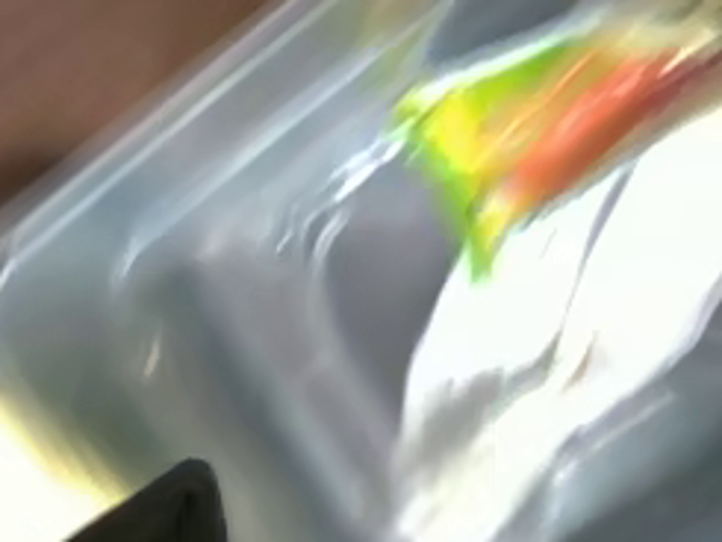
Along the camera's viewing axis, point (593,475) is 0.245 metres out.
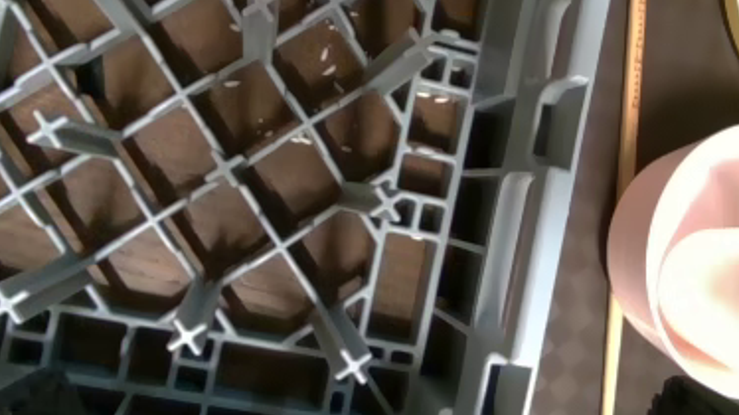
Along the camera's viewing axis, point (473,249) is 0.261 metres out.
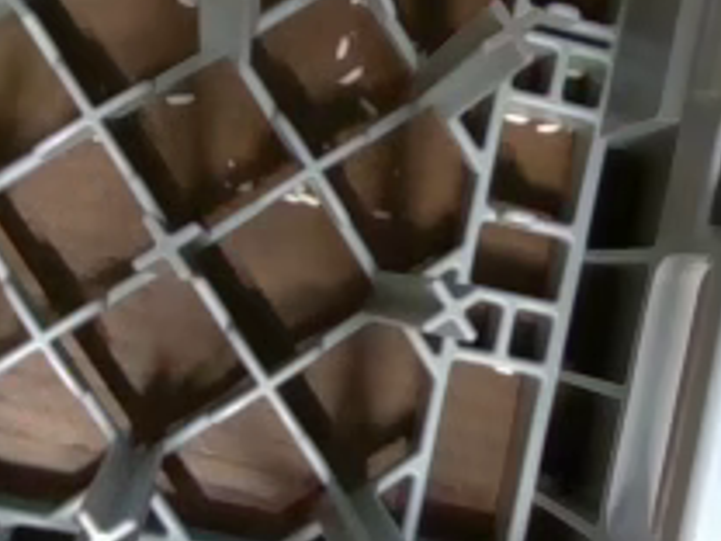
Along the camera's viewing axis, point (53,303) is 0.286 metres out.
